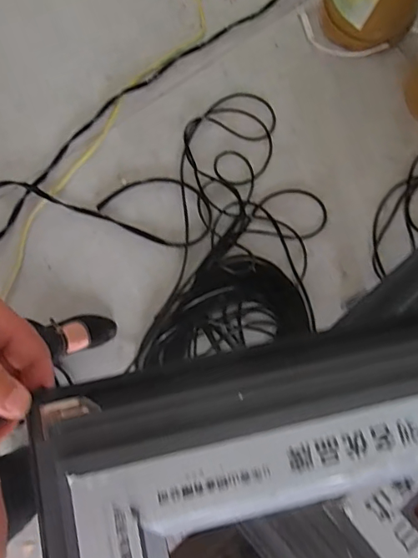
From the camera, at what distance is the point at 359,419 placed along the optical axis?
0.725 feet

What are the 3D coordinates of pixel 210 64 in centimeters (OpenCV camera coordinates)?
(0.3, -69.5, 149.2)

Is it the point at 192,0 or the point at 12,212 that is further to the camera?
the point at 192,0

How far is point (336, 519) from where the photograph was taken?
0.29m

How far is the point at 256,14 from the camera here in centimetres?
153.9

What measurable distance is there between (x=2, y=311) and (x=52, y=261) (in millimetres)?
1148

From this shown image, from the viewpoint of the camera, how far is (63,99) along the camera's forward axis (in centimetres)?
147.4

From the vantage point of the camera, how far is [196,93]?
1.48m

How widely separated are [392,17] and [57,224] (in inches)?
45.65

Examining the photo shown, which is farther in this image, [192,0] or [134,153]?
[192,0]

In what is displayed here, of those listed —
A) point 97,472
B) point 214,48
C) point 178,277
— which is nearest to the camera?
point 97,472

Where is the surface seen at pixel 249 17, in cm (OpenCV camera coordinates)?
(13.1, -87.7, 153.5)

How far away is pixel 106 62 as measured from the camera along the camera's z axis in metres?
1.48

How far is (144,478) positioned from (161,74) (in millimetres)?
1481

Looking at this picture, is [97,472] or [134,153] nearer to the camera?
[97,472]

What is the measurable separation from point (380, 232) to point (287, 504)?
4.341 feet

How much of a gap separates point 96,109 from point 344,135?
79.5 cm

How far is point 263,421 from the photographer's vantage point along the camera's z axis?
0.22 m

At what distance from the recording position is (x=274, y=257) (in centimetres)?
139.4

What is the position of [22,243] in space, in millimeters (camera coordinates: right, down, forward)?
(-547, -107, 1359)

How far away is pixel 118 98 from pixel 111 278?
57.8cm

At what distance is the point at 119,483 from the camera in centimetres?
20.8

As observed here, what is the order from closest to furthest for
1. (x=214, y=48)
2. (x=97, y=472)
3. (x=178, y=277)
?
(x=97, y=472) → (x=178, y=277) → (x=214, y=48)
